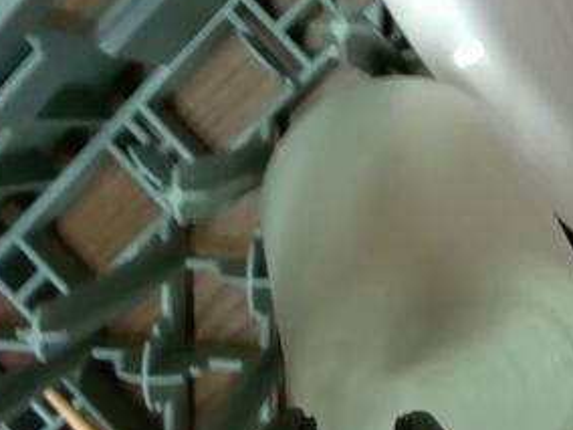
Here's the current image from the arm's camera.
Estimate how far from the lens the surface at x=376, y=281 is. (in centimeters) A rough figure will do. 12 cm
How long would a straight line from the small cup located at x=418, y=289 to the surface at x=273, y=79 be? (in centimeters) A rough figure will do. 13 cm
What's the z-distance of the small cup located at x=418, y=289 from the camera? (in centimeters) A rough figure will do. 12 cm
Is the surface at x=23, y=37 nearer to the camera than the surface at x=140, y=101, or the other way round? the surface at x=23, y=37
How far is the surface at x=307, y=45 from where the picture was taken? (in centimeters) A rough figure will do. 22 cm
